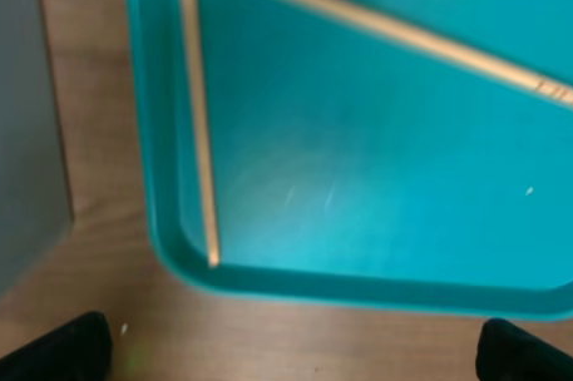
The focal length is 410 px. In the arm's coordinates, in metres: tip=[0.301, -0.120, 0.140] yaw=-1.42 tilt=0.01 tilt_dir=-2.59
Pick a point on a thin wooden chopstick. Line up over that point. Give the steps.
Thin wooden chopstick: pixel (324, 3)
Where the gripper would land: (294, 134)
Error right in the image ≈ 0.014 m
Error up in the image ≈ 0.067 m
Image right, in the arm's axes = (cos(yaw), sin(yaw)) = (cos(-1.42), sin(-1.42)) = (0.150, -0.989)
Image up, in the arm's axes = (-sin(yaw), cos(yaw)) = (0.989, 0.150)
Move = error right × image right + error up × image up = 0.014 × (0.150, -0.989) + 0.067 × (0.989, 0.150) = (0.068, -0.004) m
New position = tip + move = (0.301, -0.120) + (0.068, -0.004) = (0.369, -0.124) m
Length of the move = √(0.068² + (-0.004)²) = 0.068 m
Lined up to begin with (within 0.02 m)? 0.068 ≥ 0.02, so no
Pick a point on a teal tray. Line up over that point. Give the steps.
Teal tray: pixel (426, 192)
Where the gripper would land: (294, 134)
Error right in the image ≈ 0.079 m
Error up in the image ≈ -0.035 m
Image right, in the arm's axes = (cos(yaw), sin(yaw)) = (cos(-1.42), sin(-1.42)) = (0.150, -0.989)
Image up, in the arm's axes = (-sin(yaw), cos(yaw)) = (0.989, 0.150)
Move = error right × image right + error up × image up = 0.079 × (0.150, -0.989) + (-0.035) × (0.989, 0.150) = (-0.023, -0.083) m
New position = tip + move = (0.301, -0.120) + (-0.023, -0.083) = (0.278, -0.203) m
Length of the move = √((-0.023)² + (-0.083)²) = 0.086 m
Lined up to begin with (within 0.02 m)? 0.086 ≥ 0.02, so no
